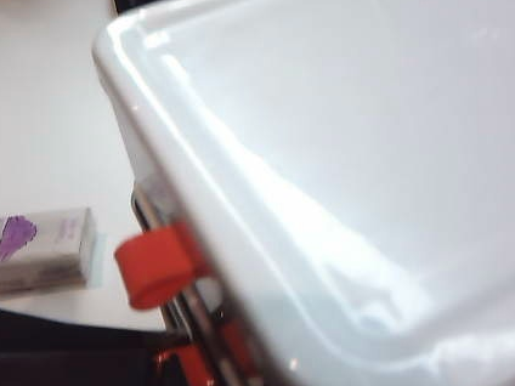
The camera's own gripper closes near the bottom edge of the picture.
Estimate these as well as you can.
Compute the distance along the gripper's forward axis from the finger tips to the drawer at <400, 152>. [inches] Roughly 1.4 inches
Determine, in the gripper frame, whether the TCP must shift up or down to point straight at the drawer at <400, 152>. Up
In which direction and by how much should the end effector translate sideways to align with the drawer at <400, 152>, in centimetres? 4.6 centimetres right
